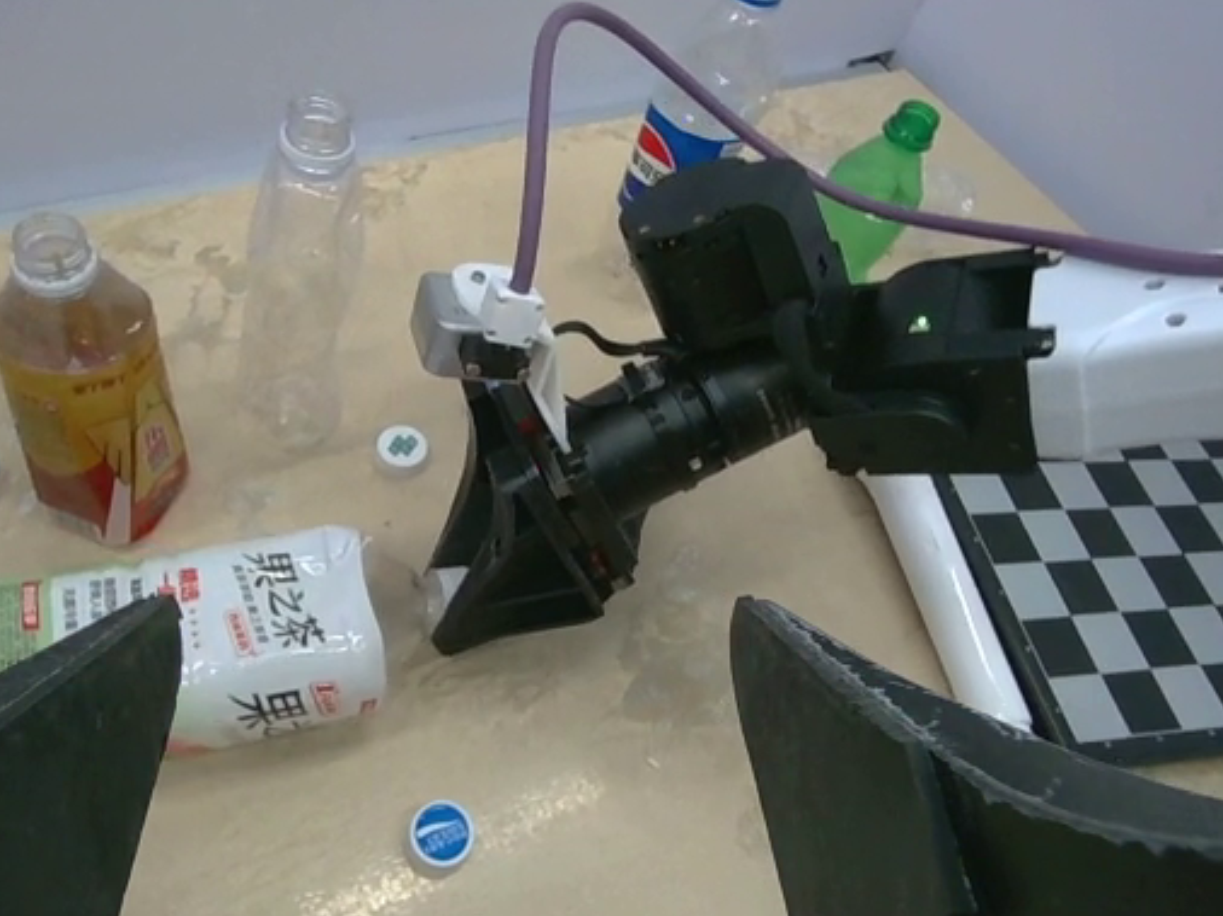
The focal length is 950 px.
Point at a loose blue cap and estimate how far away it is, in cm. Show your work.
Pixel: (438, 835)
Edges: (442, 801), (442, 873)
Size in the image = 873 − 801 = 72 px
Physical size ≈ 3.0 cm
Distance from the camera = focal length × physical size ÷ size in the image = 950 × 3.0 ÷ 72 = 39.6 cm
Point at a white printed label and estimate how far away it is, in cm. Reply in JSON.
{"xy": [235, 634], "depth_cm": 38.9}
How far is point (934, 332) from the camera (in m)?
0.341
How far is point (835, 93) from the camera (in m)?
0.874
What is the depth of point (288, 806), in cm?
42.6
